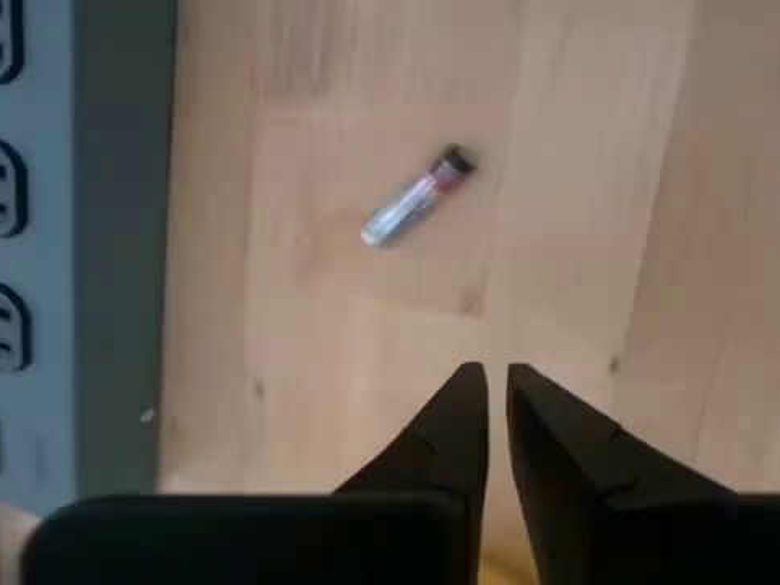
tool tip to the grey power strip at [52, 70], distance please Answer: approximately 17.0 centimeters
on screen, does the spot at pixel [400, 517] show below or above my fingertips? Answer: below
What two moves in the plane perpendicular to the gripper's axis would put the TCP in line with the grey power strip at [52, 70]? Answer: left: 13.5 centimeters / up: 6.7 centimeters
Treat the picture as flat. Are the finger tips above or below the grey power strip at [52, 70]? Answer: below
